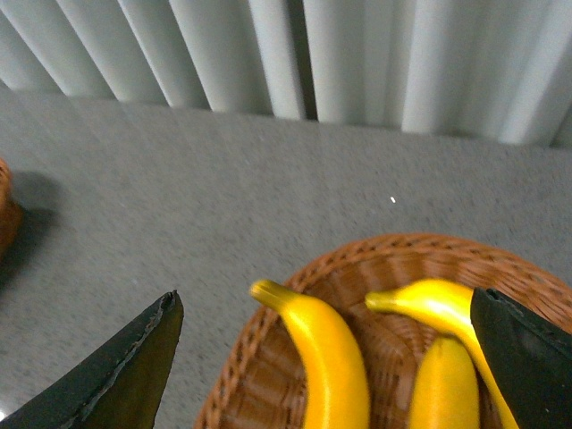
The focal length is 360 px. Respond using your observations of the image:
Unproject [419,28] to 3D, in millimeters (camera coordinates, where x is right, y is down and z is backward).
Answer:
(131, -188, -347)

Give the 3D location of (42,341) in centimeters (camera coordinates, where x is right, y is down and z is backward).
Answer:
(-23.8, 12.0, -34.4)

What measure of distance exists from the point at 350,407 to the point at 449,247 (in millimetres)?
130

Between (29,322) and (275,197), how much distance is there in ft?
0.94

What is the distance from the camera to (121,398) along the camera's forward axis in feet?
0.23

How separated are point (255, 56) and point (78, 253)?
340 millimetres

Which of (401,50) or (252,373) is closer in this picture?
(252,373)

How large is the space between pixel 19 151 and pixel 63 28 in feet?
0.67

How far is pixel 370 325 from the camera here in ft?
0.94

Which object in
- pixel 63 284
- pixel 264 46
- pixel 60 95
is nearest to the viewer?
pixel 63 284

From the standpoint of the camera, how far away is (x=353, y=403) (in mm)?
216

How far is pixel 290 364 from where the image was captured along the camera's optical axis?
267mm

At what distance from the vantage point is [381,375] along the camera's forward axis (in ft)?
0.86

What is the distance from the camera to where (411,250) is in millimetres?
265

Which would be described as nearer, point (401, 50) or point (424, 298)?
point (424, 298)

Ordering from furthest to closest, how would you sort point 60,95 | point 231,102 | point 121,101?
point 60,95 > point 121,101 > point 231,102

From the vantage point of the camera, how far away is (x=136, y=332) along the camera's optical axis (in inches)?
3.15

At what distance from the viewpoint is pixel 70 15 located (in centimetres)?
49.6

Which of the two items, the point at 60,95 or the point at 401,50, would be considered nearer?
the point at 401,50

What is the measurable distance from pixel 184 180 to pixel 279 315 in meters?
0.26

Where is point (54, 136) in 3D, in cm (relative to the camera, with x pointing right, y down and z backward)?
(-37.4, -13.3, -56.7)

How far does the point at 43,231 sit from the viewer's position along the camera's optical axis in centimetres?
43.9

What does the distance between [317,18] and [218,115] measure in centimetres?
21.0
